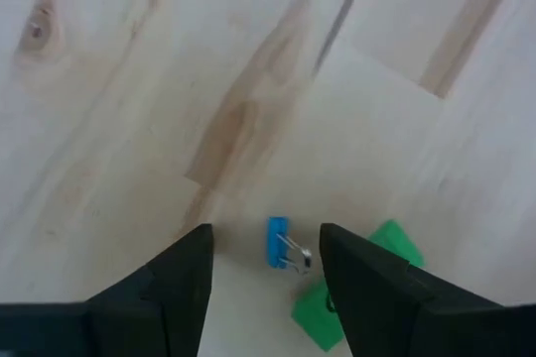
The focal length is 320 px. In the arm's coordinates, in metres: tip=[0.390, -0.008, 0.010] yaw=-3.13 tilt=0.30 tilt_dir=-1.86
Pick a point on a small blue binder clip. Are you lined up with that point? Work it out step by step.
Small blue binder clip: pixel (277, 243)
Spot straight below the gripper: (268, 236)
Error right in the image ≈ 0.002 m
Error up in the image ≈ -0.001 m
Image right, in the arm's axes = (cos(yaw), sin(yaw)) = (cos(-3.13), sin(-3.13)) = (-1.000, -0.012)
Image up, in the arm's axes = (-sin(yaw), cos(yaw)) = (0.012, -1.000)
Move = error right · image right + error up · image up = 0.002 · (-1.000, -0.012) + (-0.001) · (0.012, -1.000) = (-0.002, 0.001) m
New position = tip + move = (0.390, -0.008) + (-0.002, 0.001) = (0.388, -0.007) m
Length of the move = √((-0.002)² + 0.001²) = 0.002 m
Lined up (within 0.02 m)? 0.002 < 0.02, so yes
